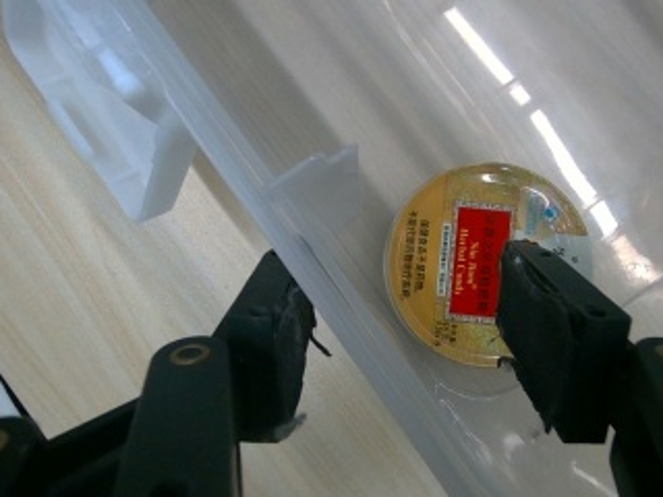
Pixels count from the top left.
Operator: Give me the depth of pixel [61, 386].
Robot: Looks like 18.6 cm.
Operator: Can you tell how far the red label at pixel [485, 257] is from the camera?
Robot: 14.8 cm from the camera.
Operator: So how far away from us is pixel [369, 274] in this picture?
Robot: It's about 17.7 cm away.
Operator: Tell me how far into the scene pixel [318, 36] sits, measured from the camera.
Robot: Roughly 18.3 cm.
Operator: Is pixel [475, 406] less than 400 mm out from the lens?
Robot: yes
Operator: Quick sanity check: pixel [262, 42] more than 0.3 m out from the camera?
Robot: no
